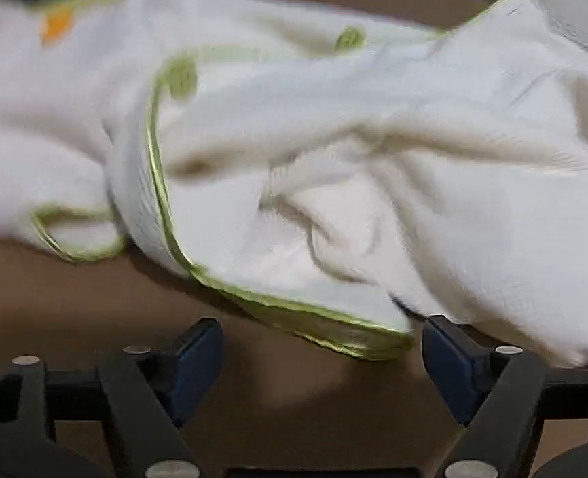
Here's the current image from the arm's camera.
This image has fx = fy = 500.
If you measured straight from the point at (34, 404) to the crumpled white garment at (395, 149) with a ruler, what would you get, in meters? I'd say 0.129 metres.
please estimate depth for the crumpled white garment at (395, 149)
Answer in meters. Roughly 0.160 metres.
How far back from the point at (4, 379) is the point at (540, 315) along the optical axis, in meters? I'd say 0.058 metres.
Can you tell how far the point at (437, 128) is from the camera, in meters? The depth is 0.154 metres.
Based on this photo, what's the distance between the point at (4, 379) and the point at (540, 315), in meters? It comes to 0.142 metres.
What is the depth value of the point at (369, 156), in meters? It's 0.162 metres away.
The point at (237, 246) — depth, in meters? 0.158 metres, roughly.
